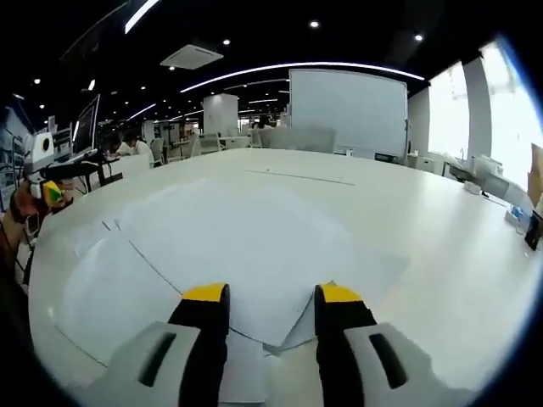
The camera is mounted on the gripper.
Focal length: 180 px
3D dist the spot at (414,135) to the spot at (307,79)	454 cm
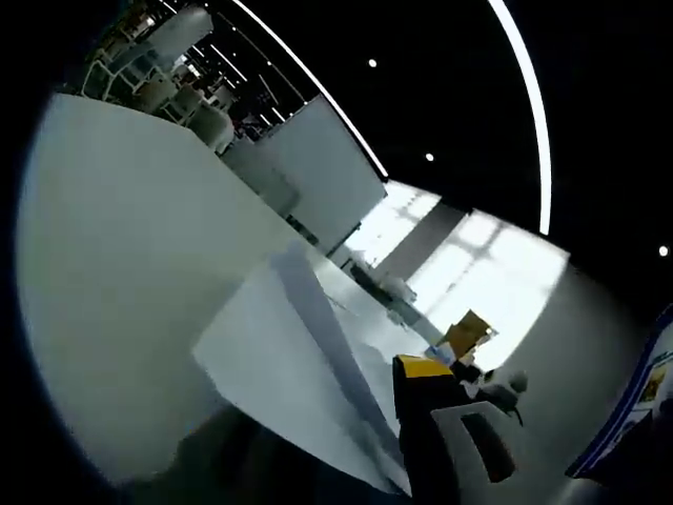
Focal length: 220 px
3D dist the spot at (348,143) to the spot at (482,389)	137 cm
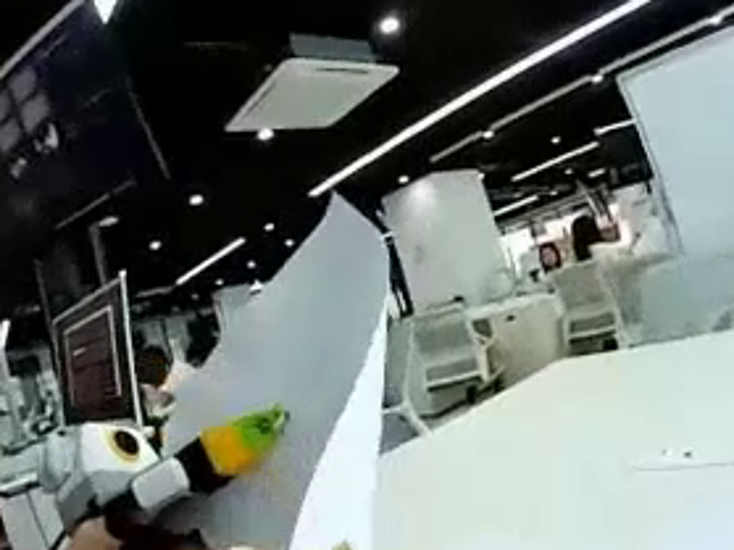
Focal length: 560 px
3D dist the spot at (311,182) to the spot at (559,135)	271 cm
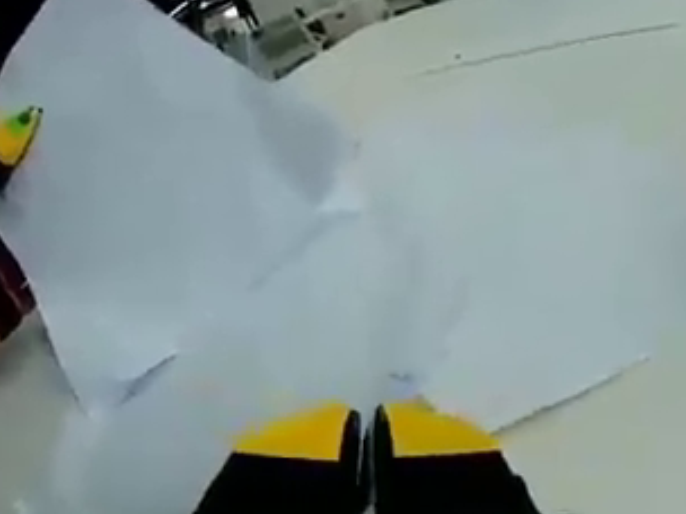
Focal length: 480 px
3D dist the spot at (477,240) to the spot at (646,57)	22 cm
